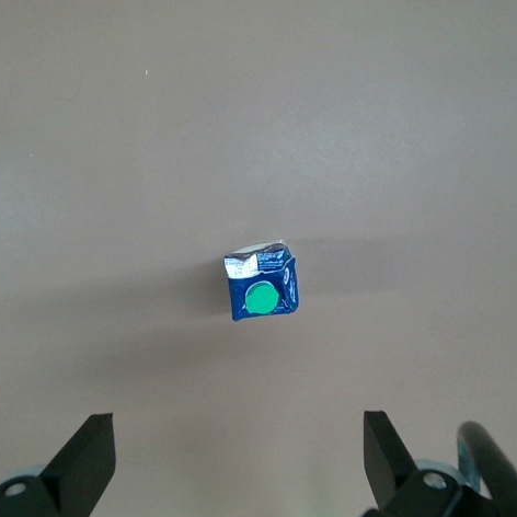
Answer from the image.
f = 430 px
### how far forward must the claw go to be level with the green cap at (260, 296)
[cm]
26.3

